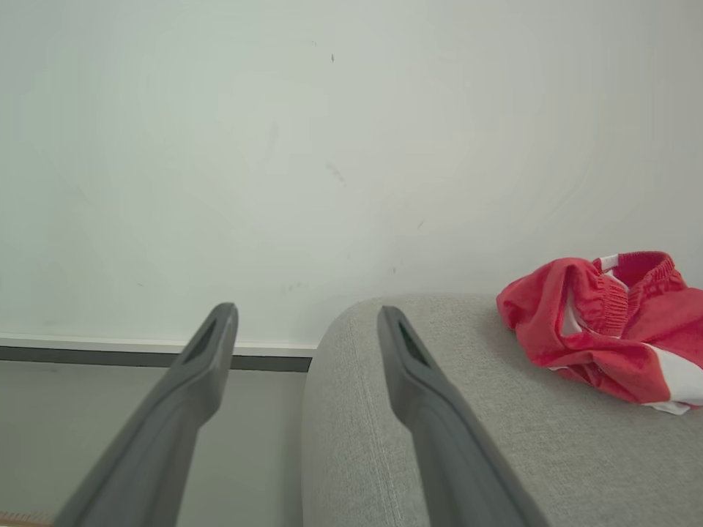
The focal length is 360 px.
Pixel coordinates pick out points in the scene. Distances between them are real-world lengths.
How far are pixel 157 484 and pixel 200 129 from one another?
0.584 meters

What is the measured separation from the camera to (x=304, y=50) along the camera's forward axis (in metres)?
0.525

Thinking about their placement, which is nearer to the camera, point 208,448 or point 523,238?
point 208,448

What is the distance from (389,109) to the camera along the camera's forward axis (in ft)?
1.881

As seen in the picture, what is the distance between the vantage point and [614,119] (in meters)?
0.619

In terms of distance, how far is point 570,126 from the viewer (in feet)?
2.026

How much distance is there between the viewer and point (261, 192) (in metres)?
0.598

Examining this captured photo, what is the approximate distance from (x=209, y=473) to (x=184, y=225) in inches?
16.53

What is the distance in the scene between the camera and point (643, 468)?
0.222m

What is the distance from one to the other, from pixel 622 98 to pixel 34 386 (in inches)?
45.91

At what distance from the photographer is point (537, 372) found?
0.301 meters

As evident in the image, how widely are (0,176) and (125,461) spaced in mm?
736

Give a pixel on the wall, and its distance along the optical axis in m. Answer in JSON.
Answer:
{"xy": [135, 146], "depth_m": 0.540}

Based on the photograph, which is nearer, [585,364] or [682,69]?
[585,364]

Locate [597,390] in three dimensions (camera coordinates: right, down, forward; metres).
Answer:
(0.188, 0.098, 0.282)

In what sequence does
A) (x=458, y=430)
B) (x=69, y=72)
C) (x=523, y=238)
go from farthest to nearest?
(x=523, y=238), (x=69, y=72), (x=458, y=430)

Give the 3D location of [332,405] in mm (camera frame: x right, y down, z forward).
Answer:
(-19, 136, 332)

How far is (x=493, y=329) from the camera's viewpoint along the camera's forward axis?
0.359 meters
